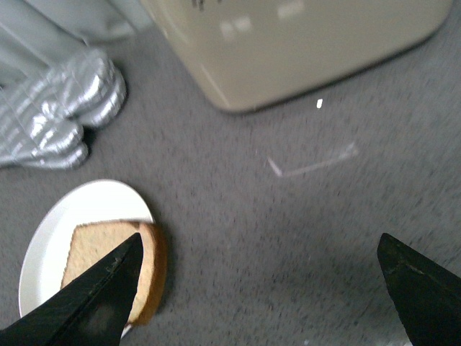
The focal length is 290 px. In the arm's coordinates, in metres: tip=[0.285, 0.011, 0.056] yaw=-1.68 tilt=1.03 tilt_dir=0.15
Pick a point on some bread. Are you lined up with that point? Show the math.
Bread: at (94, 239)
Going straight down, the gripper lands at: (315, 284)
Error right in the image ≈ -0.220 m
Error up in the image ≈ 0.047 m
Image right, in the arm's axes = (cos(yaw), sin(yaw)) = (cos(-1.68), sin(-1.68)) = (-0.109, -0.994)
Image up, in the arm's axes = (-sin(yaw), cos(yaw)) = (0.994, -0.109)
Move = error right × image right + error up × image up = -0.220 × (-0.109, -0.994) + 0.047 × (0.994, -0.109) = (0.071, 0.214) m
Target = tip + move = (0.285, 0.011) + (0.071, 0.214) = (0.356, 0.225) m
Length of the move = √(0.071² + 0.214²) = 0.225 m
Lined up (within 0.02 m)? 0.225 ≥ 0.02, so no
